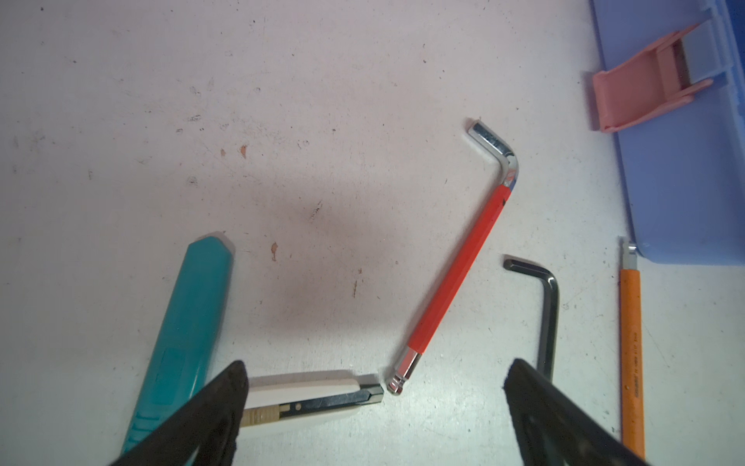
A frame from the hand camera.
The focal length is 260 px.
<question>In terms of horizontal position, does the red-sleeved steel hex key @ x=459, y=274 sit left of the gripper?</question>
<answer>No.</answer>
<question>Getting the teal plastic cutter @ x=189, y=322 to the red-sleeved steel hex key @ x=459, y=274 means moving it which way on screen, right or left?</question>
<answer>Right.</answer>
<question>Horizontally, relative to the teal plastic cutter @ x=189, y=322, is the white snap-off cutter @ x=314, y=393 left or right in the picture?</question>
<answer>Right.</answer>
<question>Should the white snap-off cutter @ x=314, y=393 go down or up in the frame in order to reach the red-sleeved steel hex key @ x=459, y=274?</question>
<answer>Up.</answer>
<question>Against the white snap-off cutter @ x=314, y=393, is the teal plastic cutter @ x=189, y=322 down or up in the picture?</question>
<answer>Up.</answer>
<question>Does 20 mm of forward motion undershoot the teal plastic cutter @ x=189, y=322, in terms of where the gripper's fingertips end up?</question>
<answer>Yes.</answer>
